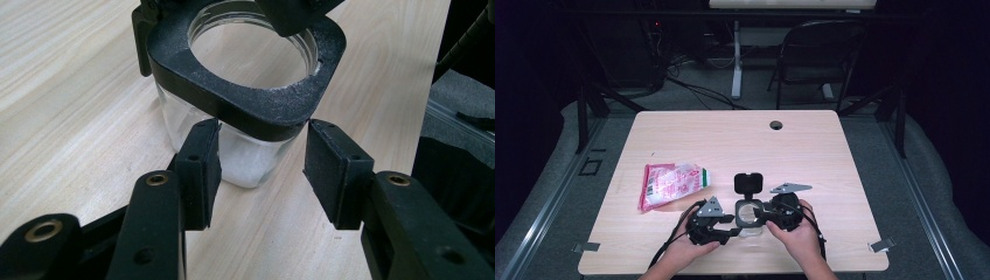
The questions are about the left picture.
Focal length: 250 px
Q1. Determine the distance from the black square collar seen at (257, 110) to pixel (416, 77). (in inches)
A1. 8.8

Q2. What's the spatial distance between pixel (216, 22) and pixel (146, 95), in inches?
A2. 3.4

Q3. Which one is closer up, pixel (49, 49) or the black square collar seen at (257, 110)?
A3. black square collar seen at (257, 110)

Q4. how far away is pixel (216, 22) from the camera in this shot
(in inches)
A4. 5.0

